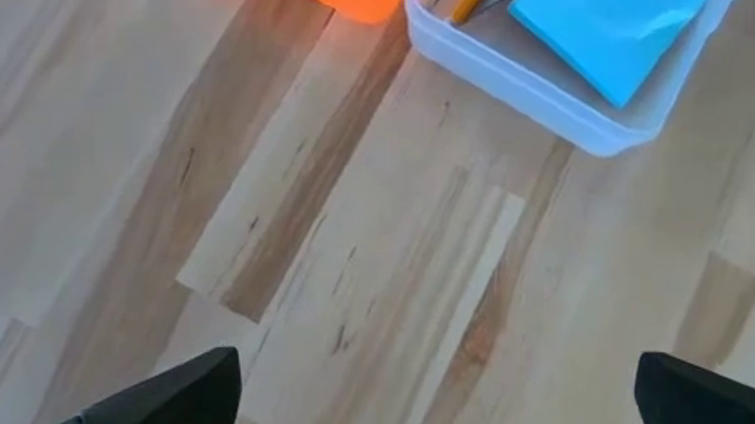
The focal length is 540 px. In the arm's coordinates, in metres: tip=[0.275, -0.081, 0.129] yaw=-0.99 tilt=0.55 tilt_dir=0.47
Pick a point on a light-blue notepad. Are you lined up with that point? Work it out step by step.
Light-blue notepad: pixel (607, 20)
Spot straight below the gripper: (404, 387)
Error right in the image ≈ 0.100 m
Error up in the image ≈ 0.178 m
Image right, in the arm's axes = (cos(yaw), sin(yaw)) = (cos(-0.99), sin(-0.99)) = (0.549, -0.836)
Image up, in the arm's axes = (-sin(yaw), cos(yaw)) = (0.836, 0.549)
Move = error right × image right + error up × image up = 0.100 × (0.549, -0.836) + 0.178 × (0.836, 0.549) = (0.204, 0.014) m
New position = tip + move = (0.275, -0.081) + (0.204, 0.014) = (0.479, -0.067) m
Length of the move = √(0.204² + 0.014²) = 0.204 m
Lined up (within 0.02 m)? 0.204 ≥ 0.02, so no
